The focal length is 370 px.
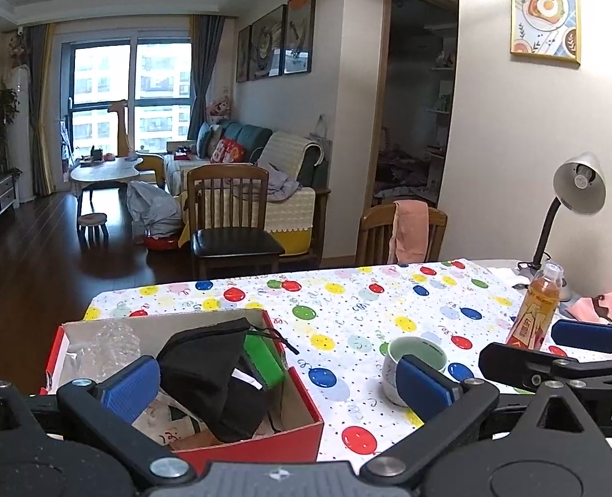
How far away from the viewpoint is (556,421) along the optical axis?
0.220 ft

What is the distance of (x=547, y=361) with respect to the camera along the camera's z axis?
0.129m

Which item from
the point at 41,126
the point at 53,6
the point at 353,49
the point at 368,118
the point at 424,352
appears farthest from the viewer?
the point at 41,126

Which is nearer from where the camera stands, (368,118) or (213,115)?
(368,118)

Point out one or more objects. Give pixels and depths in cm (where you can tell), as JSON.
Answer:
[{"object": "white cap", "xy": [553, 271], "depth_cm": 52.5}, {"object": "grey gooseneck desk lamp", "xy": [576, 186], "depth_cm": 68.4}, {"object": "clear crinkled plastic bottle", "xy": [112, 344]}, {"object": "thin cord", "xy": [286, 343]}]

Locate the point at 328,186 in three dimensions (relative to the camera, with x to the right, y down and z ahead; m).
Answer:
(0.149, -0.402, 2.381)

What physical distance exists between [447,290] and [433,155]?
270.0 cm

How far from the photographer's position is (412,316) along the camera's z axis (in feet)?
2.286

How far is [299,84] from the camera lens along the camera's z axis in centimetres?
265.3

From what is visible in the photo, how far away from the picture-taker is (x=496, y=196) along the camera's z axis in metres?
1.220

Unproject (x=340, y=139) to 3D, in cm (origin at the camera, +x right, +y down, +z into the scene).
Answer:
(22.3, -69.9, 229.4)

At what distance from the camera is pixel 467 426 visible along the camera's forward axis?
0.220ft

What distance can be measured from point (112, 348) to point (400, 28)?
4200 millimetres

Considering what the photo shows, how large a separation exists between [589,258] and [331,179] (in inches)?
67.40

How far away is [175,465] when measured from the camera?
5.1cm

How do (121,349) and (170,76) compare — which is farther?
(170,76)

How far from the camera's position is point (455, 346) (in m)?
0.609

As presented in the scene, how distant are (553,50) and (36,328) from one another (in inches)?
100.78
